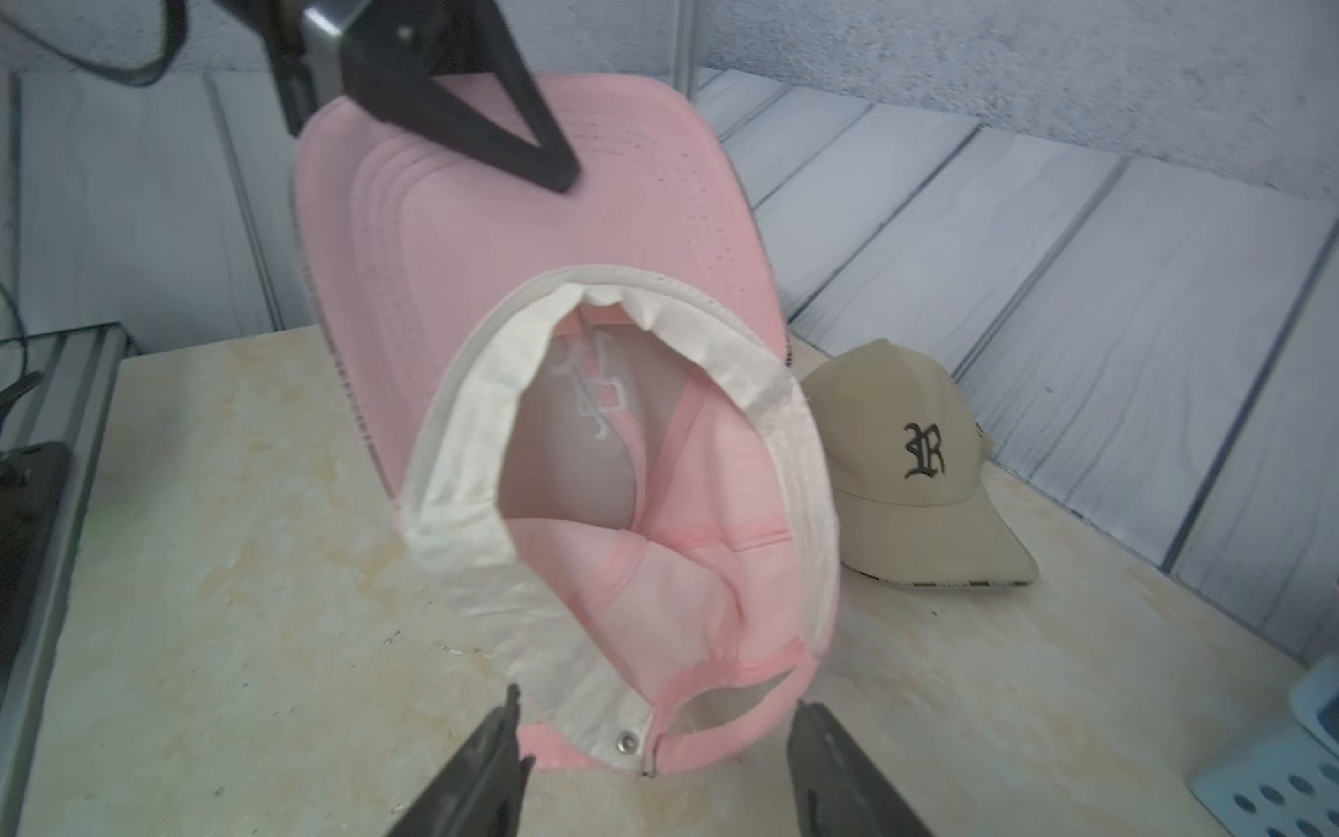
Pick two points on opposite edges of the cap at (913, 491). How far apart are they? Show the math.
Physical size ≈ 18.8 cm
Endpoints: (862, 346), (947, 585)
Size in pixels = √((947 − 862)² + (585 − 346)²) = 254 px
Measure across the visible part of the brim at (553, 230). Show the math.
Physical size ≈ 18.1 cm
Endpoints: (319, 314), (731, 167)
Size in pixels = √((731 − 319)² + (314 − 167)²) = 437 px
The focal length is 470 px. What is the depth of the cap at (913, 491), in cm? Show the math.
Distance = focal length × physical size ÷ size in pixels = 470 × 18.8 ÷ 254 = 34.8 cm
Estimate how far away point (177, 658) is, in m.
0.271
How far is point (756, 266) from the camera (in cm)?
22.6
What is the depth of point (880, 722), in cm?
27.3
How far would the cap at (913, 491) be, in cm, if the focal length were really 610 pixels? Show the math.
Distance = focal length × physical size ÷ size in pixels = 610 × 18.8 ÷ 254 = 45.1 cm
